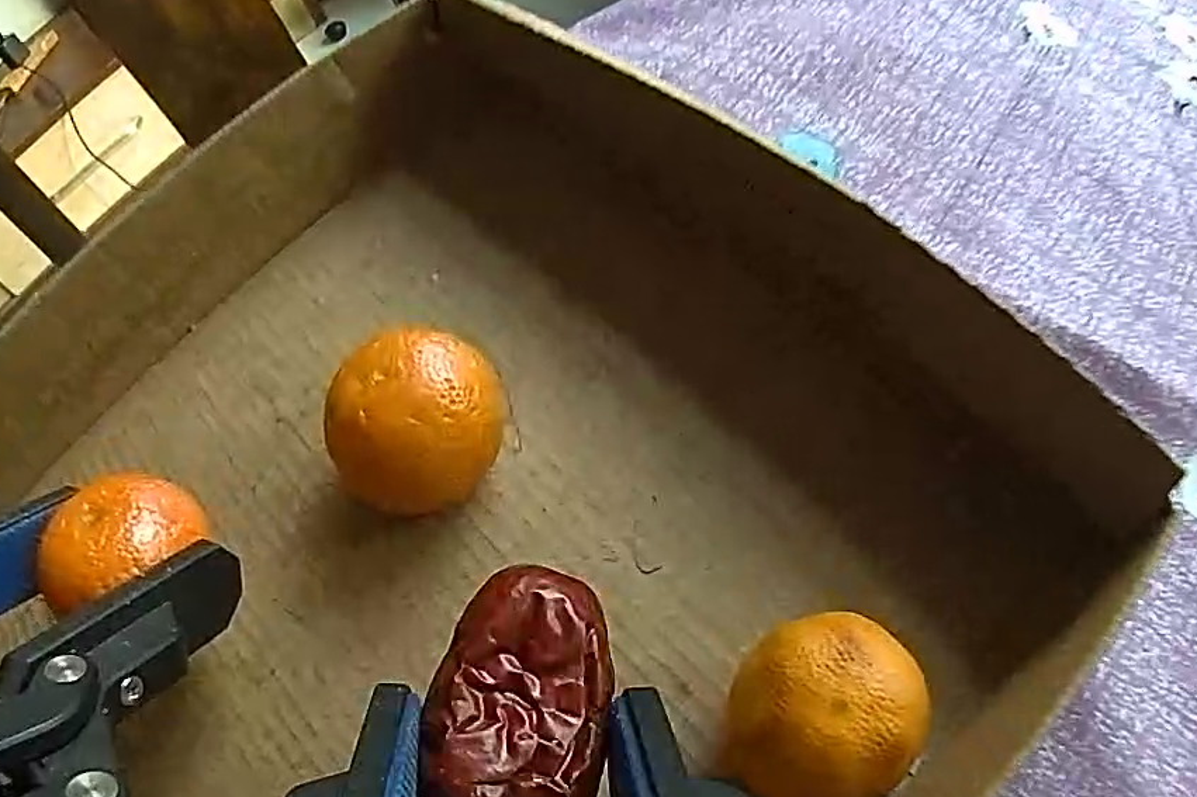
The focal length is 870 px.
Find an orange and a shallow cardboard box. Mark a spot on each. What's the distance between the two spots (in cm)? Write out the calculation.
Orange: pixel (414, 408), depth ≈ 15.3 cm
Shallow cardboard box: pixel (765, 413), depth ≈ 16.6 cm
Offset in the image plane ≈ 6.8 cm
Depth offset = 16.6 - 15.3 = 1.3 cm
Straight-line distance = √(offset in the image plane² + depth offset²) = √(6.8² + 1.3²) = 6.9 cm
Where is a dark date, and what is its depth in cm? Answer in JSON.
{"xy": [522, 686], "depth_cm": 11.5}
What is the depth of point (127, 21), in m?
0.521
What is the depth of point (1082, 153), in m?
0.176
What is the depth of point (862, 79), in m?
0.202
